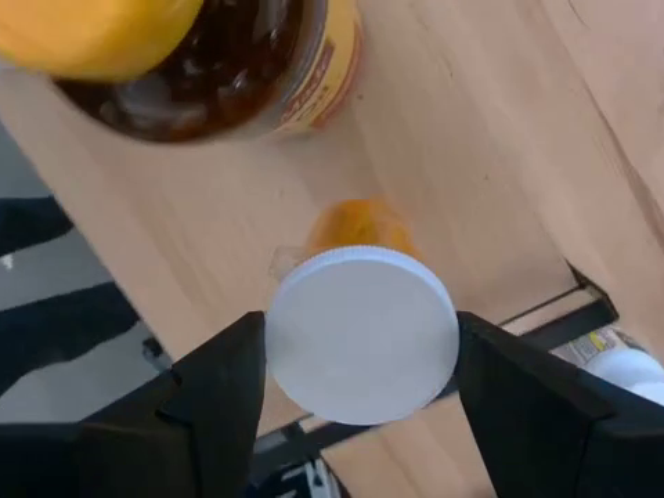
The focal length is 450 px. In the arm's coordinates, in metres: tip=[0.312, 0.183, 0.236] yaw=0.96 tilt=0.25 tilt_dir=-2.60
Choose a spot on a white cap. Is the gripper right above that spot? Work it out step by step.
White cap: pixel (364, 332)
Going straight down, the gripper lands at: (365, 328)
Offset right in the image ≈ 0.001 m
Offset up in the image ≈ 0.003 m
Image right, in the arm's axes = (cos(yaw), sin(yaw)) = (cos(0.96), sin(0.96)) = (0.574, 0.819)
Image up, in the arm's axes = (-sin(yaw), cos(yaw)) = (-0.819, 0.574)
Move = offset right × image right + offset up × image up = 0.001 × (0.574, 0.819) + 0.003 × (-0.819, 0.574) = (-0.002, 0.003) m
Goal = tip + move = (0.312, 0.183) + (-0.002, 0.003) = (0.310, 0.186) m
Distance to move = √((-0.002)² + 0.003²) = 0.004 m
Lined up (within 0.02 m)? 0.004 < 0.02, so yes
